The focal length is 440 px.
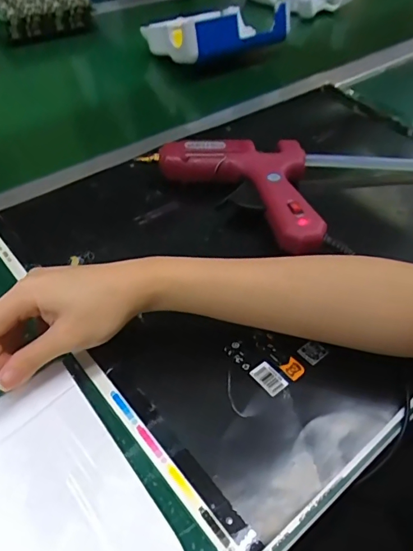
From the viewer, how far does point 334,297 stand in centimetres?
27.1

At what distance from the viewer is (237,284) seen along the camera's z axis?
0.278 meters

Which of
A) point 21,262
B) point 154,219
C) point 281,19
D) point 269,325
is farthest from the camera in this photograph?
point 281,19

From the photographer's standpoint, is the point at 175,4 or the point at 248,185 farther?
the point at 175,4

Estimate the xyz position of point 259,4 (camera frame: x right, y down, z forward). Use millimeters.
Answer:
(103, -527, 879)

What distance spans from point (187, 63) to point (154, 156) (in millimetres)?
245

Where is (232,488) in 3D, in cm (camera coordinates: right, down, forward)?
(1.5, 12.5, 25.0)

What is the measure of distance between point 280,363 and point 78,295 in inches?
5.81

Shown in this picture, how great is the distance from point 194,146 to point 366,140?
247mm

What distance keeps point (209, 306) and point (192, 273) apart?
2.5cm

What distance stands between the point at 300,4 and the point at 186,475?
92.6 cm

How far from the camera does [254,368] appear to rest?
306 millimetres

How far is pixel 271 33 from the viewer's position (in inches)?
25.52

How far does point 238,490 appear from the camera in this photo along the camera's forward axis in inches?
9.83

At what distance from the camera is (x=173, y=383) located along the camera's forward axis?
29.6 centimetres

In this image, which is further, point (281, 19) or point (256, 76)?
point (256, 76)

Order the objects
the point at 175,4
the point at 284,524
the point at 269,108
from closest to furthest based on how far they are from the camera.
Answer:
1. the point at 284,524
2. the point at 269,108
3. the point at 175,4

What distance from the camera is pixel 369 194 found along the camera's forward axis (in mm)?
468

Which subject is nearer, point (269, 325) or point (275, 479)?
point (275, 479)

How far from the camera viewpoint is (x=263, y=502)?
246mm

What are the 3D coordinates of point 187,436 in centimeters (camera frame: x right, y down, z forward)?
(-1.2, 10.1, 27.0)

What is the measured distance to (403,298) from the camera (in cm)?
26.7

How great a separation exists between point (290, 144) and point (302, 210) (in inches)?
3.92
